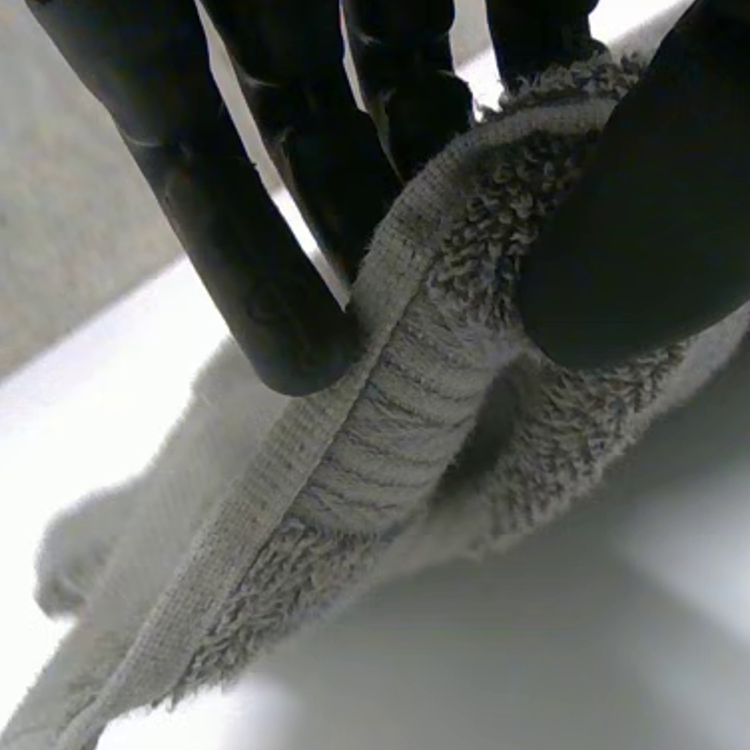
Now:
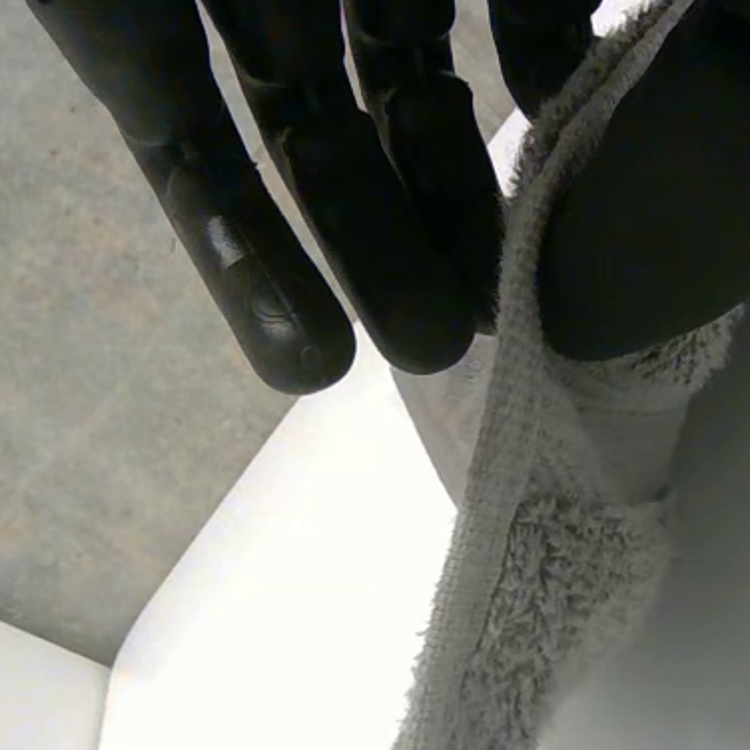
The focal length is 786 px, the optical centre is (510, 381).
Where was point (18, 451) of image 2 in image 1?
out of view
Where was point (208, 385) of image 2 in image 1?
out of view
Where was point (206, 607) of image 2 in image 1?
out of view
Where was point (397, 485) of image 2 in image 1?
[49, 506]
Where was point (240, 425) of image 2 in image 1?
out of view
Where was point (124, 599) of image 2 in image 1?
out of view
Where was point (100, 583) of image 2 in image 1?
out of view
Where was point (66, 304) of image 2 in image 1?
out of view
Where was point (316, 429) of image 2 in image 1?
[1, 423]
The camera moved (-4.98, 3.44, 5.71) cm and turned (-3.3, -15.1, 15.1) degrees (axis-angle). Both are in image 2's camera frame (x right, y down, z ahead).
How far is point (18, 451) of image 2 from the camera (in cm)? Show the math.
Same point in image 1: out of view, so can't triangulate
Depth ≈ 59.5 cm
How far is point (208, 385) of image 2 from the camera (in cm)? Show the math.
Same point in image 1: out of view, so can't triangulate
Depth ≈ 63.7 cm
